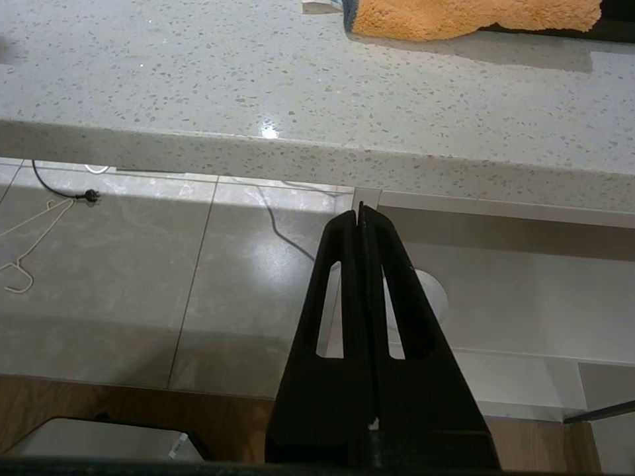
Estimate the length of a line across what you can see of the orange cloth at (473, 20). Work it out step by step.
True size: about 17.2 cm
Edge pixels: (344, 20), (597, 20)
Size in the image = 597 - 344 = 253 px
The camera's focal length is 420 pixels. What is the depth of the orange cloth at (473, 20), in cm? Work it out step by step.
Depth = focal length * true size / size in the image = 420 * 17.2 / 253 = 28.6 cm
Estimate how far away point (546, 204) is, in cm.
28.1
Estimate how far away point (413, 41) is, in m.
0.306
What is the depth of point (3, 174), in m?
1.331
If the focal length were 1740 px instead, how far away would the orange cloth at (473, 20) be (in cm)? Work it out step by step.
Depth = focal length * true size / size in the image = 1740 * 17.2 / 253 = 118.3 cm
